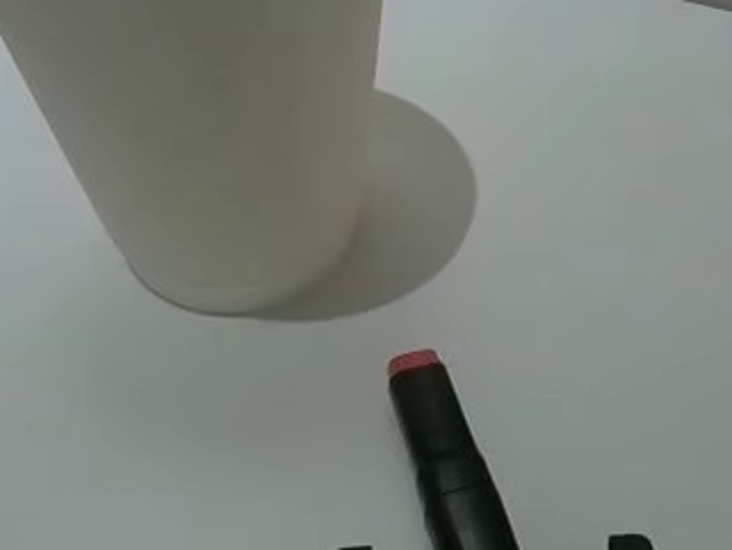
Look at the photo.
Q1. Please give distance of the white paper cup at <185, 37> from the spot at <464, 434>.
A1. Approx. 9.7 cm.

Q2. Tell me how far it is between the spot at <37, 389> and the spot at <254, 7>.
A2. Approx. 11.6 cm.

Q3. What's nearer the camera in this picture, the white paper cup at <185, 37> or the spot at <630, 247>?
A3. The white paper cup at <185, 37>.

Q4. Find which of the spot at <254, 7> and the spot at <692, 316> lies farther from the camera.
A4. The spot at <692, 316>.

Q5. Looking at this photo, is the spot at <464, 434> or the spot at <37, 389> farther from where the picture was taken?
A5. The spot at <37, 389>.

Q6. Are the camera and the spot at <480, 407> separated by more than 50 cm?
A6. No.

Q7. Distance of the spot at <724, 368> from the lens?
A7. Approx. 21.5 cm.

